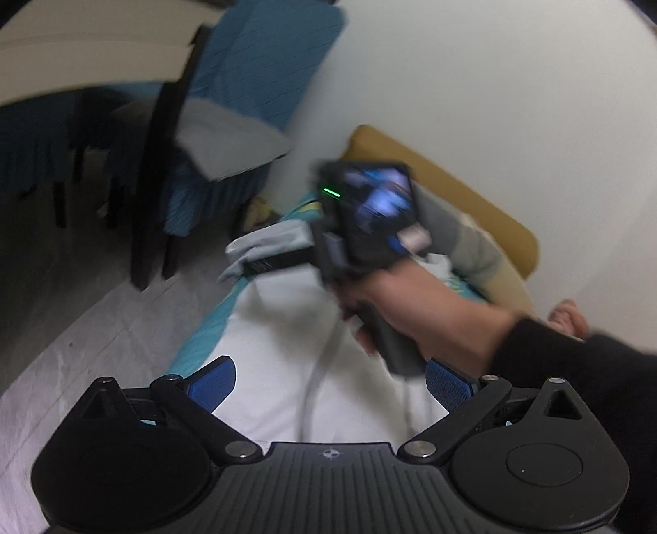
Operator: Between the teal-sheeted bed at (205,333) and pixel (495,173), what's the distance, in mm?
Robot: Somewhere around 1109mm.
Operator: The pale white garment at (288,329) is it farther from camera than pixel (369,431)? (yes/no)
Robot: Yes
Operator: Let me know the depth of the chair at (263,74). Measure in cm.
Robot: The chair at (263,74) sits about 80.9cm away.
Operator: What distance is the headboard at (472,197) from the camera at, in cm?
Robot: That's 97.4cm.
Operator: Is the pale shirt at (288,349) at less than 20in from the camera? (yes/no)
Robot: Yes
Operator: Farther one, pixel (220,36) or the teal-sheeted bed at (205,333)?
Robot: That would be pixel (220,36).
